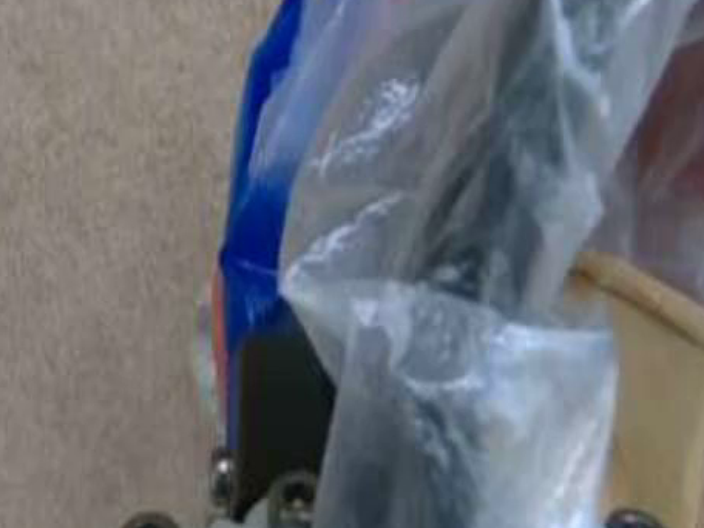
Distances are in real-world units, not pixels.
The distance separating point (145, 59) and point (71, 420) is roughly 0.152 metres.
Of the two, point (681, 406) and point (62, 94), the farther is point (62, 94).
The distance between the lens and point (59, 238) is 0.376 metres.
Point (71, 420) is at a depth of 0.368 metres.
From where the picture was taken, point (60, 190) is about 0.379 metres away.
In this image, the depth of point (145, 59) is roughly 0.407 metres.
